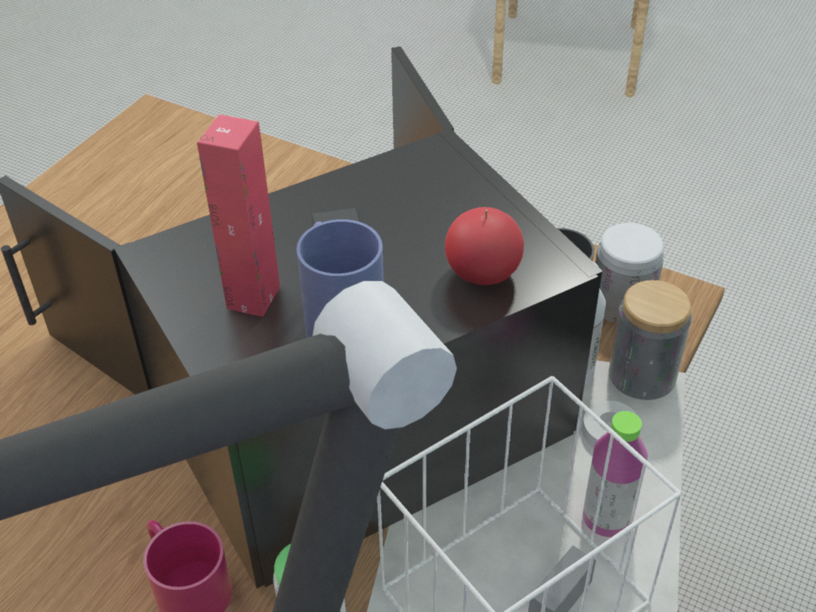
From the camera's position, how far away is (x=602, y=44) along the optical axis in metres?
3.249

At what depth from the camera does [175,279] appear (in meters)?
1.131

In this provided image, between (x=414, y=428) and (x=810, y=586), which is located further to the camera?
(x=810, y=586)

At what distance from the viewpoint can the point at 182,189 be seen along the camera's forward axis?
166.5cm

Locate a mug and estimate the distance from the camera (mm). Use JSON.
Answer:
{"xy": [187, 565], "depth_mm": 1182}

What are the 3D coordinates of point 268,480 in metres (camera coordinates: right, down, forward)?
(-0.136, 0.171, 1.050)

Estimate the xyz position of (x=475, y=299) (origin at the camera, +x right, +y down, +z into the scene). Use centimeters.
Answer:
(6.9, -0.7, 110.5)

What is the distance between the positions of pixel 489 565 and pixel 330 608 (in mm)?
364

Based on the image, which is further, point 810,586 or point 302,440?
point 810,586

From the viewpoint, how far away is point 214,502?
1.204 m

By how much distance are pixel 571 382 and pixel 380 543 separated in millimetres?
298

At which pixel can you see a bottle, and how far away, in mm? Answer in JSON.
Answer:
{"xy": [615, 476], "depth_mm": 1129}

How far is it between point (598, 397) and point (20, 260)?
0.842 metres

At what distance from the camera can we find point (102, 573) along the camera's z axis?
3.872ft

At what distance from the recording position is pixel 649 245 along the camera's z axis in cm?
138.8

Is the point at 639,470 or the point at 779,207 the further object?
the point at 779,207

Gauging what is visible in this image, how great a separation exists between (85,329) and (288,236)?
0.333 m

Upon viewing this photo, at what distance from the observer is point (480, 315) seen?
42.81 inches

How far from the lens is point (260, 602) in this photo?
3.781 ft
